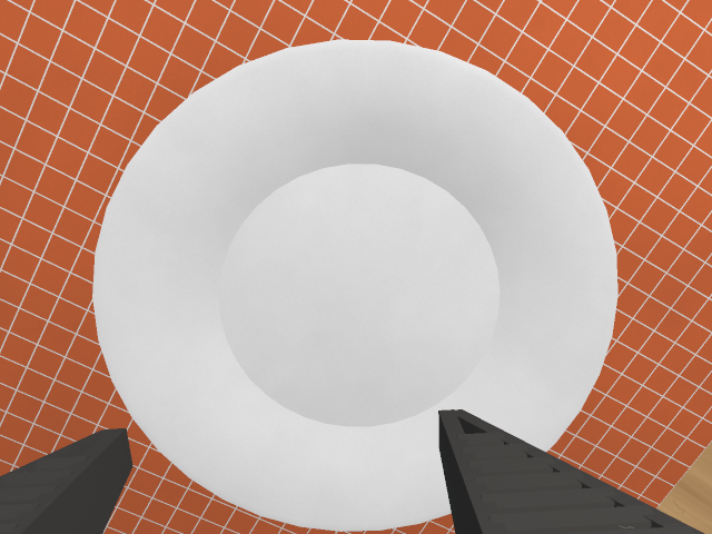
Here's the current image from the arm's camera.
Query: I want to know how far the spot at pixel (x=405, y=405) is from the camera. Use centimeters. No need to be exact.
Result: Maybe 25 cm.
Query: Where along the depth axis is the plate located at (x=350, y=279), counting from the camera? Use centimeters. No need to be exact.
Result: 23 cm, roughly.
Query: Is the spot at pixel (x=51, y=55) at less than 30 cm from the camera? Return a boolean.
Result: True
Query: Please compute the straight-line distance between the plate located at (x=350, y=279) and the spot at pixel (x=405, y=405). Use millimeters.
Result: The distance is about 59 mm.
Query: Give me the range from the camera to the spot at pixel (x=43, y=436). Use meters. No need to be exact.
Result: Approximately 0.25 m.
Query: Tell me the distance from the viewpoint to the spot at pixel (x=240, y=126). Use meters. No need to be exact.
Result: About 0.20 m from the camera.
